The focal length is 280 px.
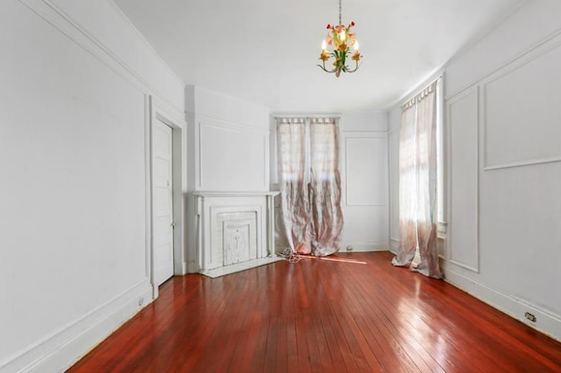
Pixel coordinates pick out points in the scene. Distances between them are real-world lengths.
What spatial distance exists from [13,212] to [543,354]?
3571 millimetres

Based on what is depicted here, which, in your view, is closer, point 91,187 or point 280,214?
point 91,187

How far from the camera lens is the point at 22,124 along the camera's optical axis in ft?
5.50

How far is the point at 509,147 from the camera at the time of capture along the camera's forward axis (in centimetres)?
265

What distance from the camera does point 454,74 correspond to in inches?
139

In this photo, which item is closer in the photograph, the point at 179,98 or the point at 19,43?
the point at 19,43

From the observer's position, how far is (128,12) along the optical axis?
2.65 meters

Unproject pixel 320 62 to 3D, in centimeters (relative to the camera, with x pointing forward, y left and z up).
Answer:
(363, -52, 159)

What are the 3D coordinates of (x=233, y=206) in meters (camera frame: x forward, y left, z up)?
(4.77, 0.79, -0.34)

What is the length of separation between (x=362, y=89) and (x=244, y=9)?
2509 millimetres

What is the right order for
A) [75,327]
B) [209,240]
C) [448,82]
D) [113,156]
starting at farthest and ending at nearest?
[209,240], [448,82], [113,156], [75,327]

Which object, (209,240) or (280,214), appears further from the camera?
(280,214)

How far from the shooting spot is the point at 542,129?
2.31m

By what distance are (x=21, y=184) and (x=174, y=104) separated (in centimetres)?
256

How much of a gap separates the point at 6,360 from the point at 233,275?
8.91 ft

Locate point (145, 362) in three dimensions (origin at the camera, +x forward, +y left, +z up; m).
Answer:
(1.99, 0.95, -1.25)

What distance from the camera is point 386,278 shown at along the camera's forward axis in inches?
151

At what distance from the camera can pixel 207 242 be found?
4.36 meters

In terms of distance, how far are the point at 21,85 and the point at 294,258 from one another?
430cm

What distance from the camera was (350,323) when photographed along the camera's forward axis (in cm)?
251

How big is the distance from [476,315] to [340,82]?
3.39 meters

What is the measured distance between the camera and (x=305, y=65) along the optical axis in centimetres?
366

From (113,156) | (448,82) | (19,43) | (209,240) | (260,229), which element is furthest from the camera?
(260,229)
